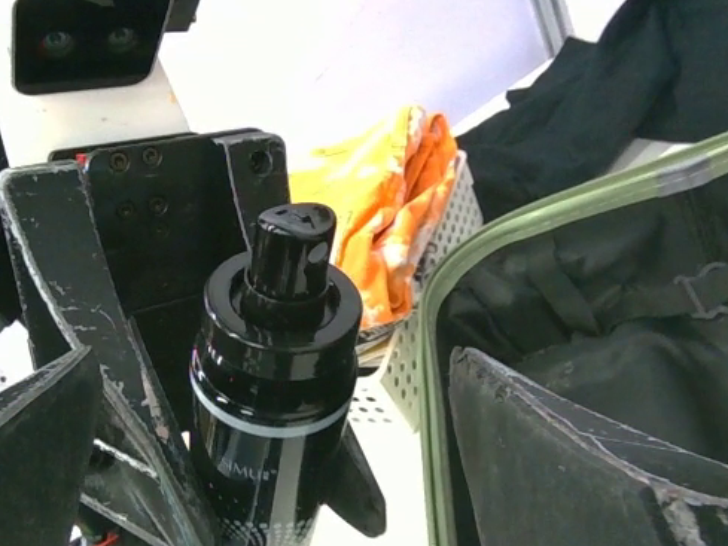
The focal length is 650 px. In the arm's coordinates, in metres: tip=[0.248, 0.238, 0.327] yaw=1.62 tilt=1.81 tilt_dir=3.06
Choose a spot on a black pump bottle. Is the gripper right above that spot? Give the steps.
Black pump bottle: at (276, 344)
Spot straight below the gripper: (272, 360)
Gap right in the image ≈ 0.009 m
Gap up in the image ≈ -0.015 m (as if seen from straight overhead; perspective puts the point's pixel above the landing spot)
Image right, in the arm's axes = (cos(yaw), sin(yaw)) = (cos(1.62), sin(1.62)) = (-0.049, 0.999)
Image up, in the arm's axes = (-sin(yaw), cos(yaw)) = (-0.999, -0.049)
Move = gap right × image right + gap up × image up = 0.009 × (-0.049, 0.999) + (-0.015) × (-0.999, -0.049) = (0.015, 0.010) m
Goal = tip + move = (0.248, 0.238) + (0.015, 0.010) = (0.263, 0.248) m
Length of the move = √(0.015² + 0.010²) = 0.018 m
Lined up (within 0.02 m)? 0.018 < 0.02, so yes
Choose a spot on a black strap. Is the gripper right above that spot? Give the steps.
Black strap: at (710, 293)
Spot straight below the gripper: (272, 360)
Gap right in the image ≈ 0.193 m
Gap up in the image ≈ 0.249 m
Image right, in the arm's axes = (cos(yaw), sin(yaw)) = (cos(1.62), sin(1.62)) = (-0.049, 0.999)
Image up, in the arm's axes = (-sin(yaw), cos(yaw)) = (-0.999, -0.049)
Move = gap right × image right + gap up × image up = 0.193 × (-0.049, 0.999) + 0.249 × (-0.999, -0.049) = (-0.258, 0.181) m
Goal = tip + move = (0.248, 0.238) + (-0.258, 0.181) = (-0.010, 0.419) m
Length of the move = √((-0.258)² + 0.181²) = 0.315 m
Lined up (within 0.02 m)? 0.315 ≥ 0.02, so no
